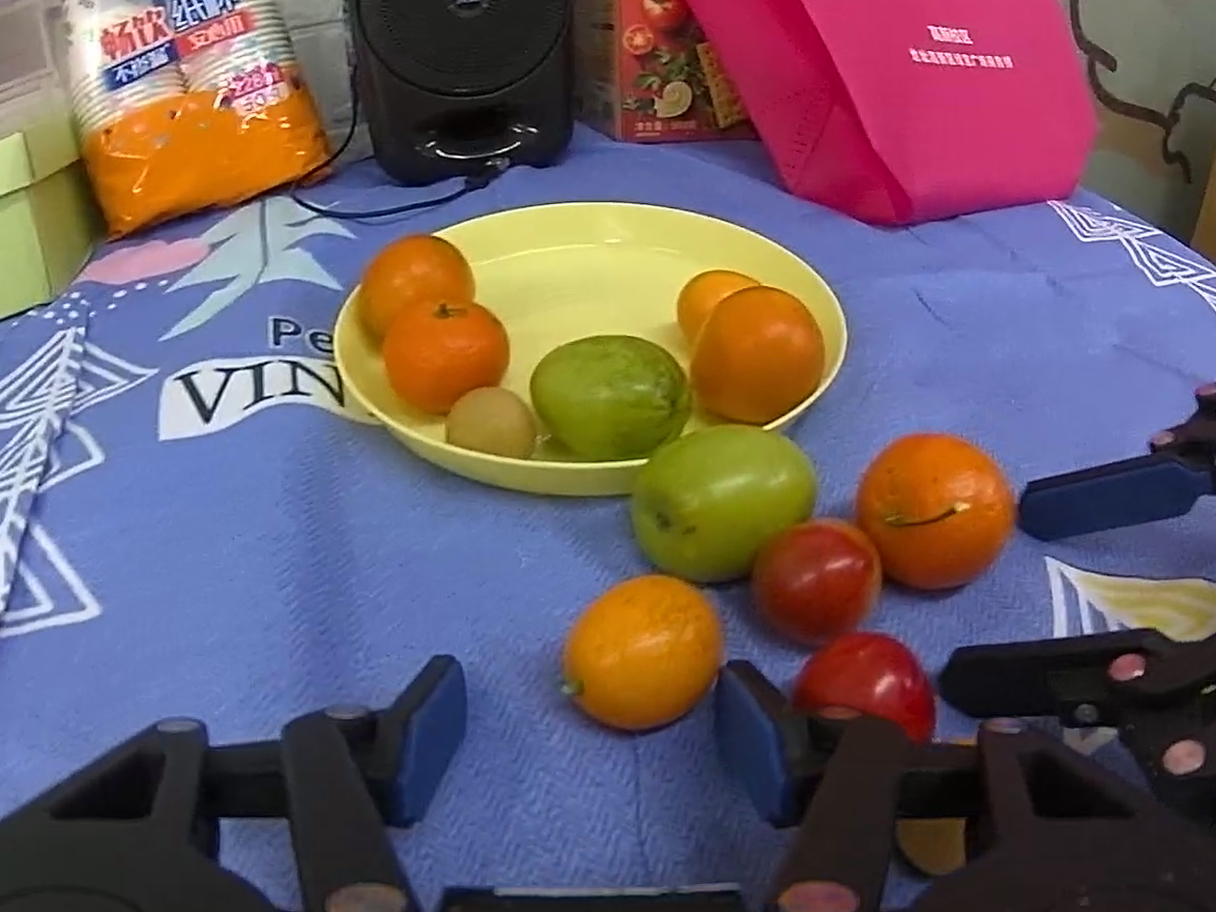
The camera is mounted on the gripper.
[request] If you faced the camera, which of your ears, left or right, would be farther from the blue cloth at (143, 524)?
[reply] left
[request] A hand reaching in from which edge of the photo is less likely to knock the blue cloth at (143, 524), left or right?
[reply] right
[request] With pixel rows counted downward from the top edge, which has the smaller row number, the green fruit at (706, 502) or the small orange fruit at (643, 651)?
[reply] the green fruit
